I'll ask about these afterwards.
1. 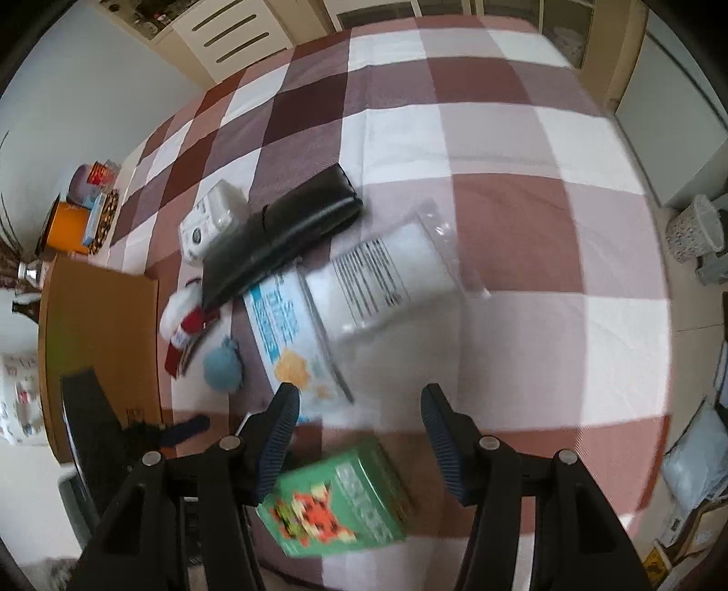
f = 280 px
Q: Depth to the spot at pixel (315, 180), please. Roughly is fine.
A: 20 cm
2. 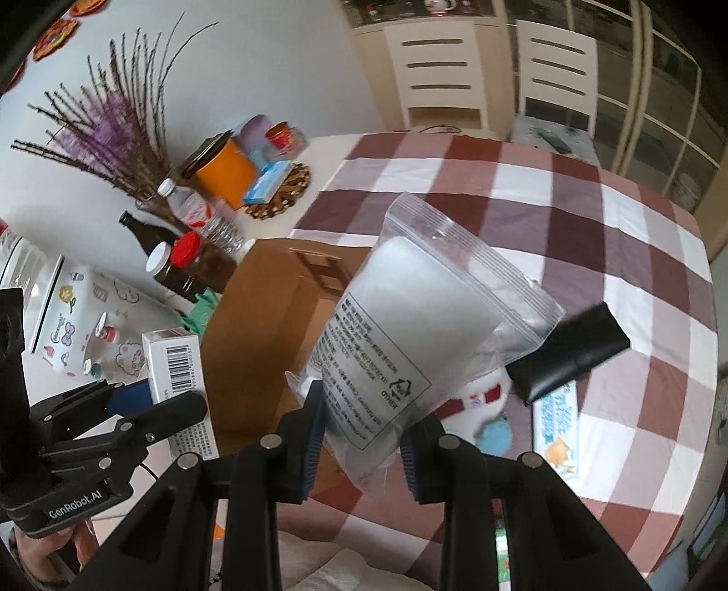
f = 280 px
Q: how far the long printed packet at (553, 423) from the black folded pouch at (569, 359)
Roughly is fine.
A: 7 cm
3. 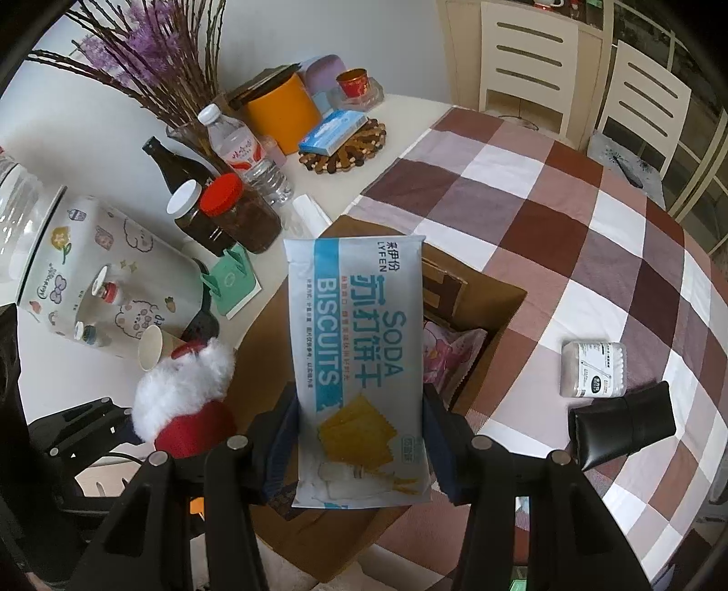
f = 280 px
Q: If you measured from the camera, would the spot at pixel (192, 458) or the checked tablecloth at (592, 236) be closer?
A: the spot at pixel (192, 458)
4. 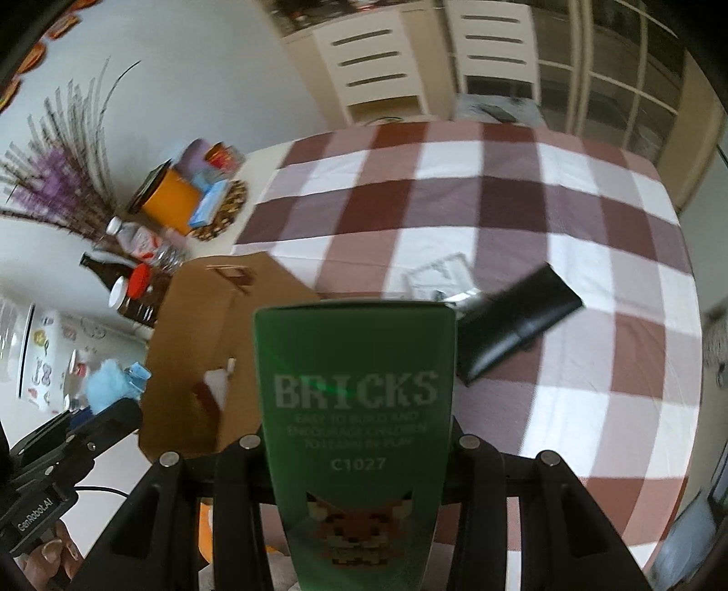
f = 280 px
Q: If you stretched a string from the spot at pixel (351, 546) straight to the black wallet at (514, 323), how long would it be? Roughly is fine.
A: 26 cm
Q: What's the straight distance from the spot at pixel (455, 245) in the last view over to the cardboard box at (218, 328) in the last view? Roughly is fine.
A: 34 cm
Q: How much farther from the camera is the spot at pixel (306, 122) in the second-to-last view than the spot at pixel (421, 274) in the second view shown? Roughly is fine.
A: 35 cm
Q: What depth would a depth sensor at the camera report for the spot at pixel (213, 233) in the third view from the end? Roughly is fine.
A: 47 cm
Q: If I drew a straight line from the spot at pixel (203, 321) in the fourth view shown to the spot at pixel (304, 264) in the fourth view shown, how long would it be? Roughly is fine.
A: 17 cm
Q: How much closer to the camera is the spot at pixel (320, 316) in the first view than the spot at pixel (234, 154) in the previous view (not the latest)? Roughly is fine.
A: 12 cm
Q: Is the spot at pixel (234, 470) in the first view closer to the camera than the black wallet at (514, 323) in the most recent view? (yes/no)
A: yes
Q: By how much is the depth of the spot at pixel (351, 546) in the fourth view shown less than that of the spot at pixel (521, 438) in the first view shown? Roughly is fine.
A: 10 cm
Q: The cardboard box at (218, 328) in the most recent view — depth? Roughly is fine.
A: 35 cm
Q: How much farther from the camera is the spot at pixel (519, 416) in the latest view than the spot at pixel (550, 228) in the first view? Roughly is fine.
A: 8 cm
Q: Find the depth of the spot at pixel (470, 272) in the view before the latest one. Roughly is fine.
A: 17 cm
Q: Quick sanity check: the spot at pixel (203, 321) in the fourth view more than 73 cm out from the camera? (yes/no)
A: no
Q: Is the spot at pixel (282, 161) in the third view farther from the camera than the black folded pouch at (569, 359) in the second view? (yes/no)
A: yes
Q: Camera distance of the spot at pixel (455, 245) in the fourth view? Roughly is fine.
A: 34 cm
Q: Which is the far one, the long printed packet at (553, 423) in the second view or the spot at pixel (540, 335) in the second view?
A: the long printed packet at (553, 423) in the second view
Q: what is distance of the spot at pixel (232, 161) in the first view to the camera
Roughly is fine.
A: 29 cm
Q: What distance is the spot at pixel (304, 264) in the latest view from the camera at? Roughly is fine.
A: 41 cm
